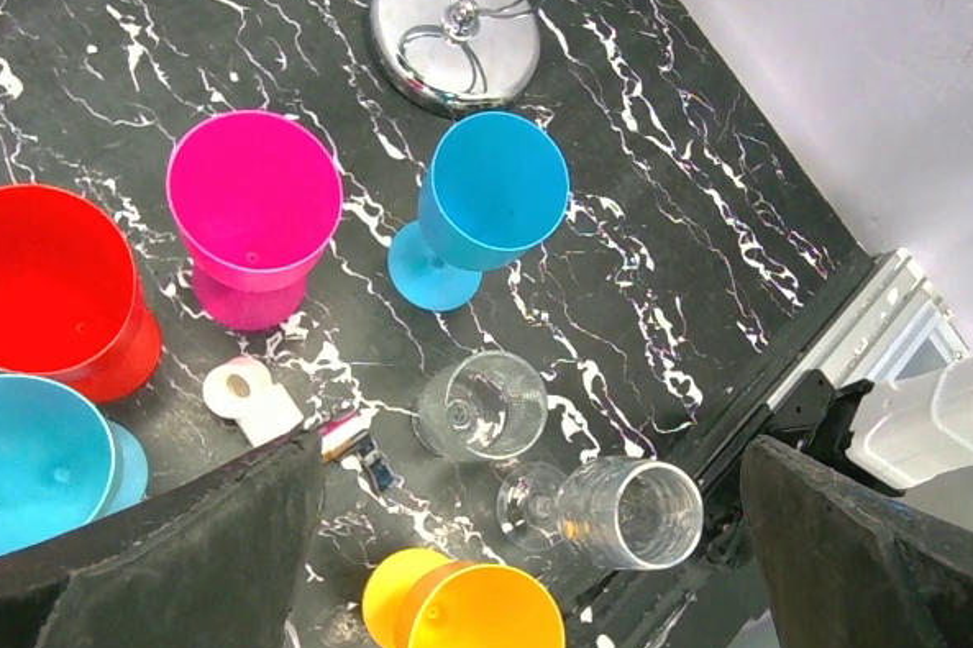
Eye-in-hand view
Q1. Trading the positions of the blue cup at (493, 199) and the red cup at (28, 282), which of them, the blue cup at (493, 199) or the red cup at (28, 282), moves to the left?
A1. the blue cup

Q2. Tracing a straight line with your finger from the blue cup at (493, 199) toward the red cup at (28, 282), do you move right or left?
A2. left

